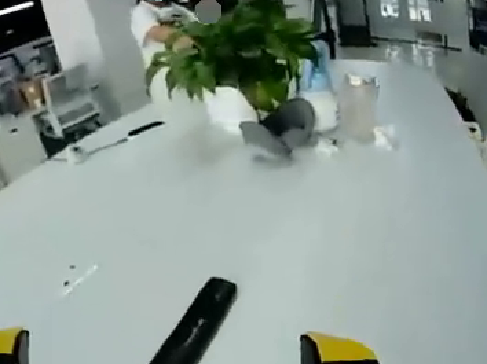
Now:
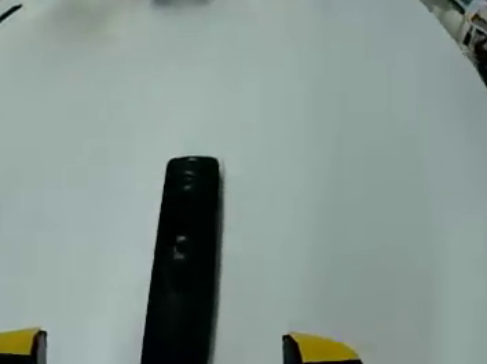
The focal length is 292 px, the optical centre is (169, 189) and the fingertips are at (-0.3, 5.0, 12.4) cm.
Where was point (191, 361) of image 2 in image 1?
out of view
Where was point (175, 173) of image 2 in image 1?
[212, 287]
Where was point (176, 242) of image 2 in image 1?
[198, 322]
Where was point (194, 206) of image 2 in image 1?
[215, 307]
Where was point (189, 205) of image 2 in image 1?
[211, 305]
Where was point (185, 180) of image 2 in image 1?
[217, 292]
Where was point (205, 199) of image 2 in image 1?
[221, 305]
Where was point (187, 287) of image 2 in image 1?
[190, 346]
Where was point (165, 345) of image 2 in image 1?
out of view
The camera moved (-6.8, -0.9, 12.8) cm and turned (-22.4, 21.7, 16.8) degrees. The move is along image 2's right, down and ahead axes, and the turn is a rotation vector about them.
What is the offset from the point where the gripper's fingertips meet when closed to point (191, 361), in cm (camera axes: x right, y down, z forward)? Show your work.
In image 1: out of view, so can't triangulate
Depth by eye ~ 14.2 cm
Right of the camera ~ 1.2 cm
Down from the camera ~ 9.6 cm
From the fingertips = (right, down, depth) - fingertips = (1.2, 9.6, 14.2) - (-0.3, 5.0, 12.4) = (1.5, 4.6, 1.8) cm
Between the fingers? no
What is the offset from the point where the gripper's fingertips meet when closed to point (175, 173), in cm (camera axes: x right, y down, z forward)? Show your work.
In image 1: (212, 287)
Lens distortion: small
Corrected for the turn = (212, 287) rotated by (22.4, -21.7, -16.8) degrees = (110, 170)
Disparity in x = 110 - 175 = -65 px
Pixels from centre = 110 - 169 = -59 px
Depth = (focal length * move right - pixels from centre * move ahead) / disparity = (292 * (-6.8) - (-59) * 12.8) / (-65) = (-1985.6 - (-755.2)) / (-65) = -1230.4 / (-65) = 18.9 cm
Right of the camera = (x - centre x) * depth / focal length = (175 - 169) * 18.9 / 292 = 0.4 cm
Down from the camera = (y - centre y) * depth / focal length = (173 - 189) * 18.9 / 292 = -1.0 cm
From the fingertips = (right, down, depth) - fingertips = (0.4, -1.0, 18.9) - (-0.3, 5.0, 12.4) = (0.7, -6.0, 6.5) cm
Between the fingers? no
